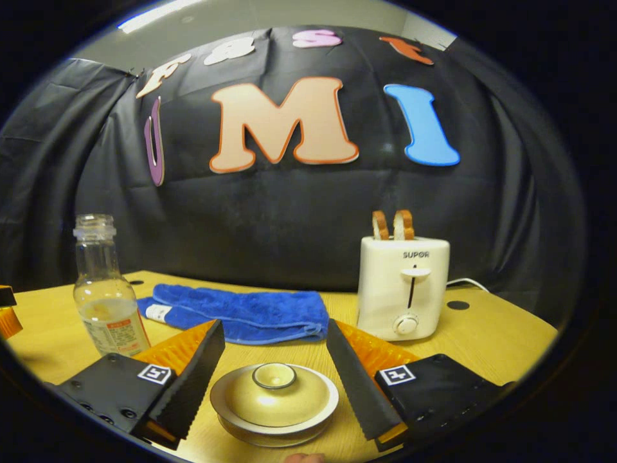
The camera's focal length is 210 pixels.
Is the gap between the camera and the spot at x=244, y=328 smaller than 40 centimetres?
Yes.

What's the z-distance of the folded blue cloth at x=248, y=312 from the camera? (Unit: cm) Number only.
32.8

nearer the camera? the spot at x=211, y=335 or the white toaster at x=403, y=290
spot at x=211, y=335

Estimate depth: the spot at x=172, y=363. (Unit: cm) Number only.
6.3

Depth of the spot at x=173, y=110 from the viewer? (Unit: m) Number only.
0.498

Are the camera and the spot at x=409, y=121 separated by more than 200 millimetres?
Yes.

